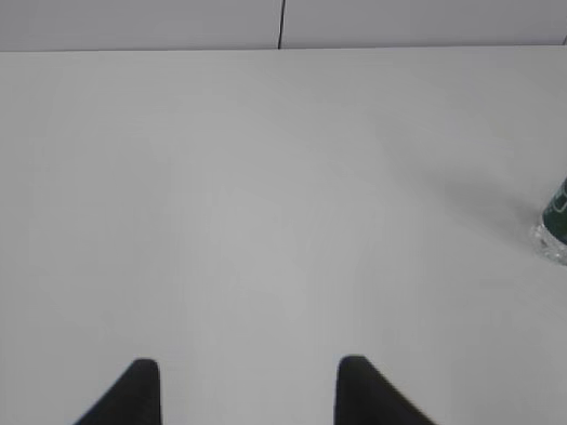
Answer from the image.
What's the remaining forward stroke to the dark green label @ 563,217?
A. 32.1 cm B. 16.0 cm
A
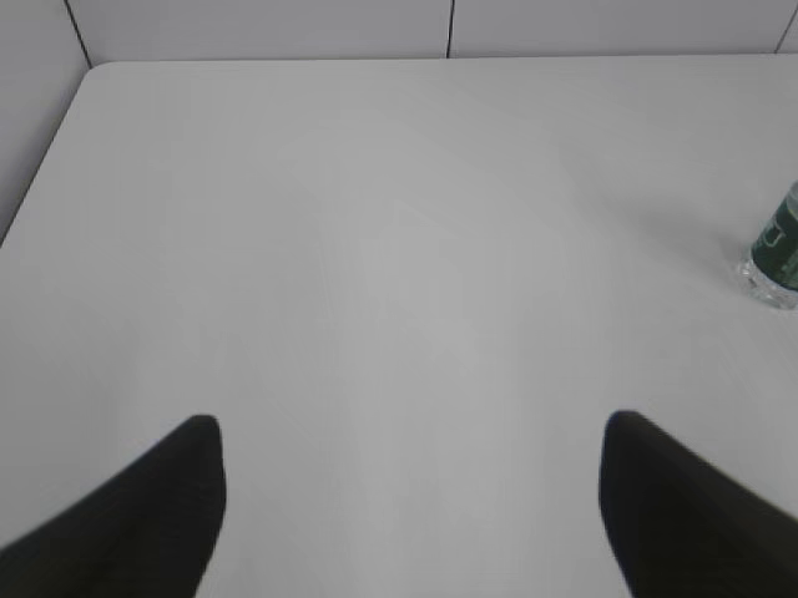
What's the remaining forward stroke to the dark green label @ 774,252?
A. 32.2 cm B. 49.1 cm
A
